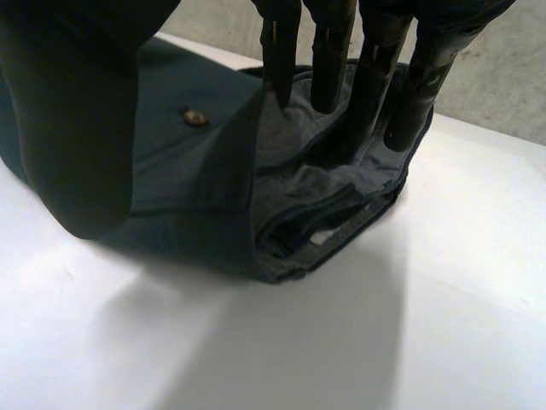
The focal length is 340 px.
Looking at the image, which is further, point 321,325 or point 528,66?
point 528,66

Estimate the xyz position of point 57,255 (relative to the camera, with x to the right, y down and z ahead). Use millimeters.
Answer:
(-111, 28, 174)

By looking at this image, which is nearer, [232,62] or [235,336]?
[235,336]

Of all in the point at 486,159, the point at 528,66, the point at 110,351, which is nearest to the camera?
the point at 110,351

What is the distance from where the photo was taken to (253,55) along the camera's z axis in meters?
0.726

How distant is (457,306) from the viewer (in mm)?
198

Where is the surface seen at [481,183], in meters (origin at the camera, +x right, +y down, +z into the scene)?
(0.211, -0.019, 0.332)

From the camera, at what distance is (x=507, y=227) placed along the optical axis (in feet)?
0.886

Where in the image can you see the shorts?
[197, 196]

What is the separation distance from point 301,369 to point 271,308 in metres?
0.033

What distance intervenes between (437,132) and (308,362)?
0.421 meters

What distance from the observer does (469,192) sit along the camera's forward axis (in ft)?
1.004

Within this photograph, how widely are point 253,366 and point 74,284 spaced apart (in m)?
0.095

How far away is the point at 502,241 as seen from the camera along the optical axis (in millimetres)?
254

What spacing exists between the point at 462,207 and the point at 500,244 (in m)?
0.043

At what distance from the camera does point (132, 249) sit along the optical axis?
185 mm

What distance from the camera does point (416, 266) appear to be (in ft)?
0.712

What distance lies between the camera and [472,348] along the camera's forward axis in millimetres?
177

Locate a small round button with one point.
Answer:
(194, 116)
